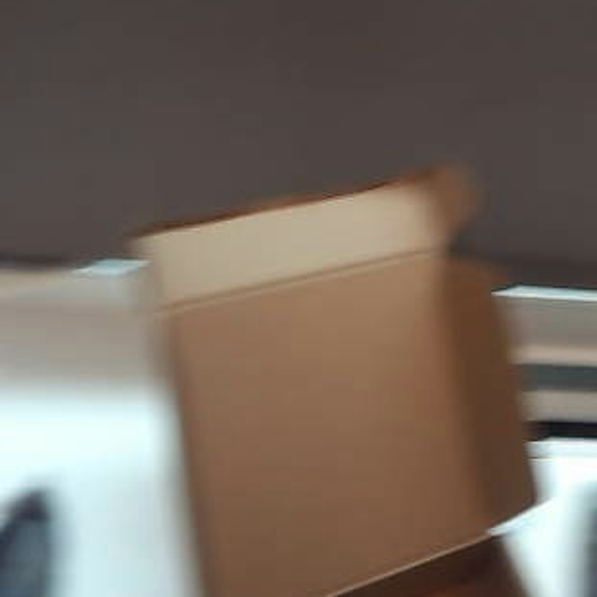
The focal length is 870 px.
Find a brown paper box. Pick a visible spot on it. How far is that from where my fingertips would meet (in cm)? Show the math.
Where the fingertips would meet: pixel (314, 526), depth ≈ 9.5 cm
Brown paper box: pixel (338, 365), depth ≈ 55.6 cm
Ahead = object depth - fingertip depth = 55.6 - 9.5 = 46.1 cm
Right of the fingertips ≈ -3.0 cm
Down from the fingertips ≈ 8.3 cm
Distance = √(ahead² + right² + down²) = √(46.1² + (-3.0)² + 8.3²) = 46.9 cm
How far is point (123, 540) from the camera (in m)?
0.588
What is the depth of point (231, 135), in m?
0.630
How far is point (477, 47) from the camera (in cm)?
58.3
